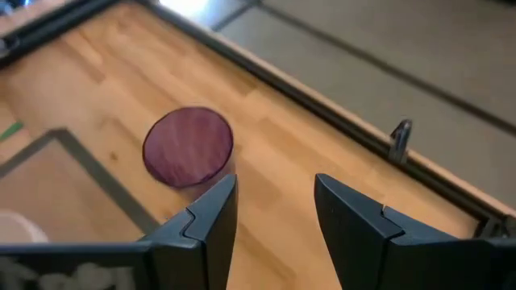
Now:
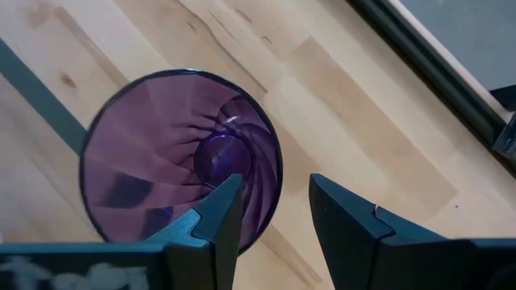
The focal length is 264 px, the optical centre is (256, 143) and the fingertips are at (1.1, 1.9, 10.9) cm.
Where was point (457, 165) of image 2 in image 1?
[376, 178]
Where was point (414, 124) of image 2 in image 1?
[339, 156]
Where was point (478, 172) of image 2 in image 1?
[390, 180]
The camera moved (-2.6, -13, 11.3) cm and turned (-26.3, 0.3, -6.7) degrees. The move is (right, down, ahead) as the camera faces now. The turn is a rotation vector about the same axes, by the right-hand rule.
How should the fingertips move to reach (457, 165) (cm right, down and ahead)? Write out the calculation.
Same point in image 1: (376, 178)
Lens distortion: small
Corrected for the turn = (376, 178) rotated by (26.3, -0.3, 6.7) degrees = (381, 68)
Shift in y = 68 - 165 = -97 px
Pixels from centre = 68 - 143 = -75 px
Depth = (focal length * move down - pixels from centre * move ahead) / shift = (264 * (-13) - (-75) * 11.3) / (-97) = (-3432 - (-847.5)) / (-97) = -2584.5 / (-97) = 26.6 cm
Right of the camera ≈ 20.6 cm
Down from the camera ≈ 2.2 cm
From the fingertips = (right, down, depth) - fingertips = (20.6, 2.2, 26.6) - (1.1, 1.9, 10.9) = (19.5, 0.3, 15.7) cm
Would closing now pinch that exact spot? no
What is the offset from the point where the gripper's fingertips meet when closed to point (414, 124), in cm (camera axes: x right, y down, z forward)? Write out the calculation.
Same point in image 1: (339, 156)
Lens distortion: small
Corrected for the turn = (339, 156) rotated by (26.3, -0.3, 6.7) degrees = (349, 40)
Shift in y = 40 - 124 = -84 px
Pixels from centre = 40 - 143 = -103 px
Depth = (focal length * move down - pixels from centre * move ahead) / shift = (264 * (-13) - (-103) * 11.3) / (-84) = (-3432 - (-1163.9)) / (-84) = -2268.1 / (-84) = 27.0 cm
Right of the camera ≈ 16.3 cm
Down from the camera ≈ -2.0 cm
From the fingertips = (right, down, depth) - fingertips = (16.3, -2.0, 27.0) - (1.1, 1.9, 10.9) = (15.2, -3.9, 16.1) cm
Would closing now pinch that exact spot? no
